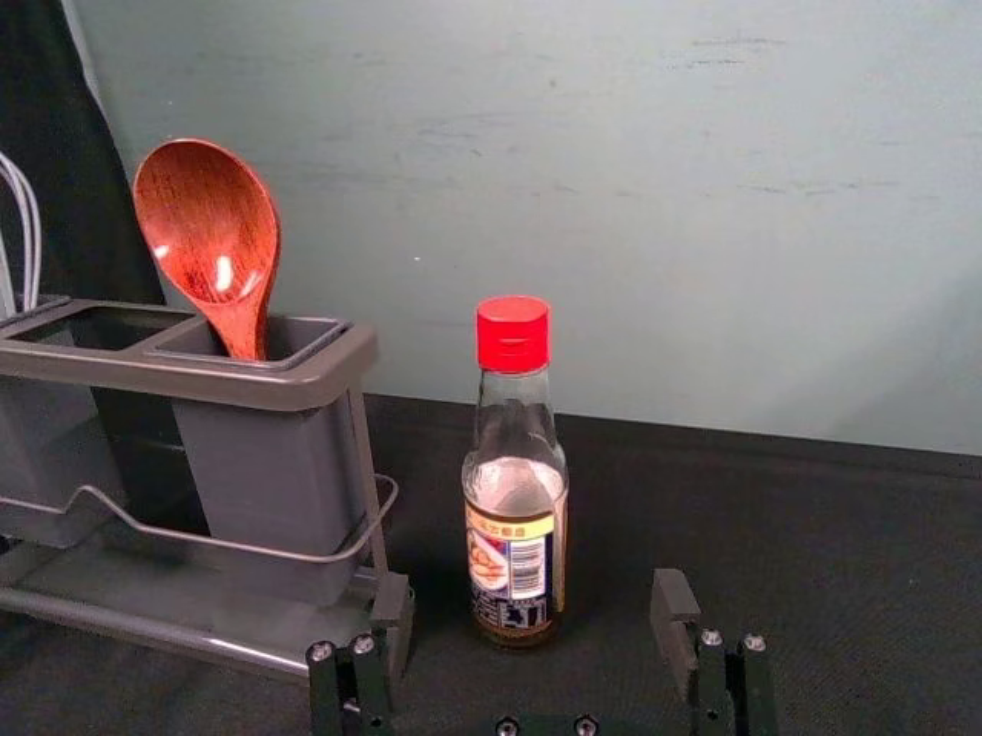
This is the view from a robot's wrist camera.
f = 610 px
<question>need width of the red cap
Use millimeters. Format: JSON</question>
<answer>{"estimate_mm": 29}</answer>
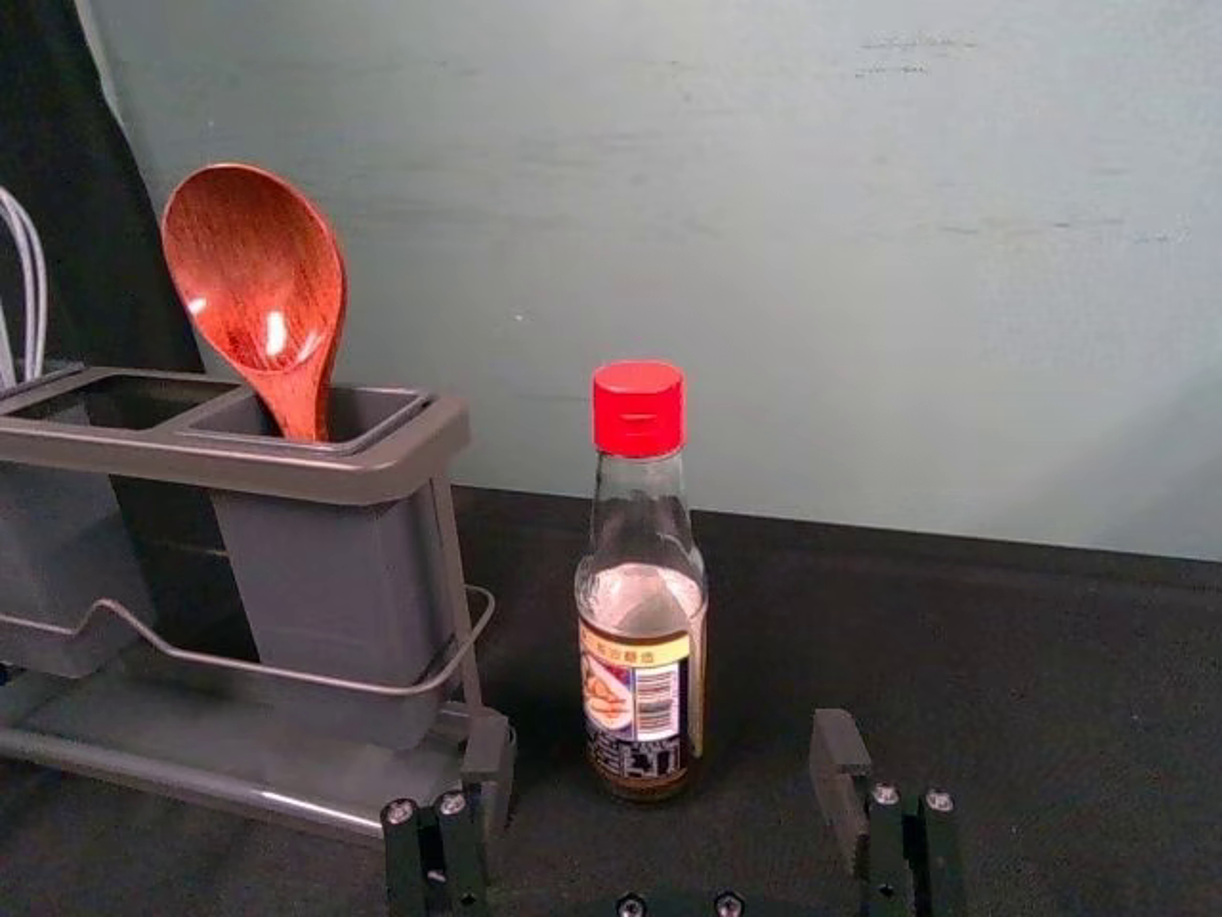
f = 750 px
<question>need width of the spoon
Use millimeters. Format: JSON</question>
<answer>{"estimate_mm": 56}</answer>
